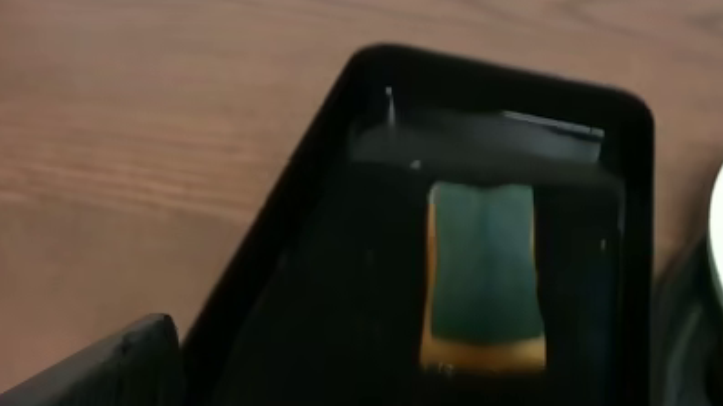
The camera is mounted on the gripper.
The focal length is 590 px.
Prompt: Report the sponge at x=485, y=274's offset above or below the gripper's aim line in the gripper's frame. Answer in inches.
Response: 4.1 down

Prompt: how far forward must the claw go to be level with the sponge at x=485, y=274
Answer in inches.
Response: 5.9

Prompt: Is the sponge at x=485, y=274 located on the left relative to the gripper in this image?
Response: No.

